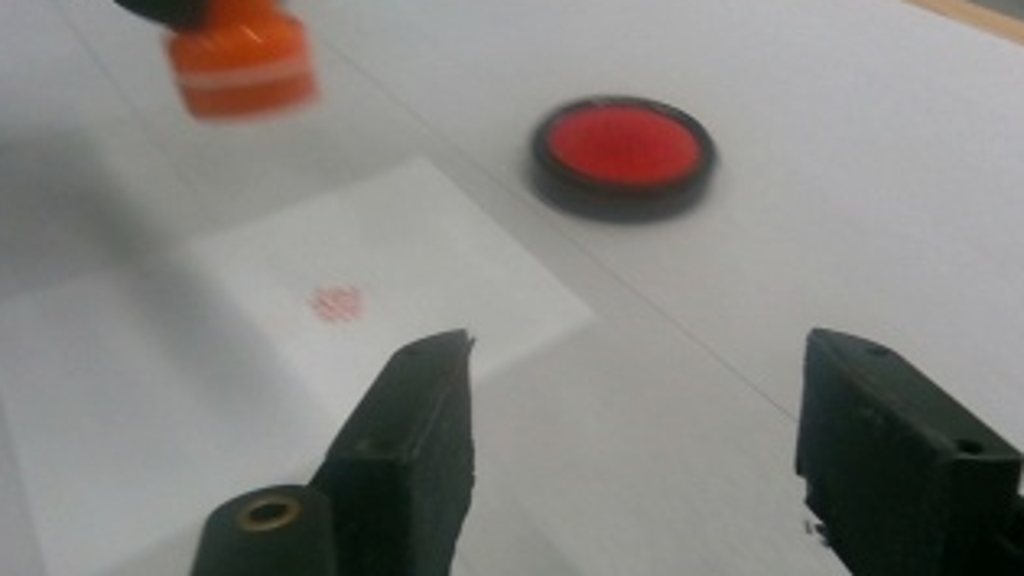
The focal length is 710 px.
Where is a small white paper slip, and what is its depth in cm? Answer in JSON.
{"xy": [186, 366], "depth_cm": 19.2}
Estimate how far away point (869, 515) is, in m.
0.08
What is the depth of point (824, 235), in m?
0.25
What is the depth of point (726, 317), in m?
0.22
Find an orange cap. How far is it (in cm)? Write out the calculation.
Location: (242, 60)
Edge pixels: (169, 51), (298, 19)
Size in the image = sqrt((298 - 169)^2 + (51 - 19)^2) = 133 px
True size ≈ 2.4 cm
Depth = focal length * true size / size in the image = 710 * 2.4 / 133 = 12.8 cm
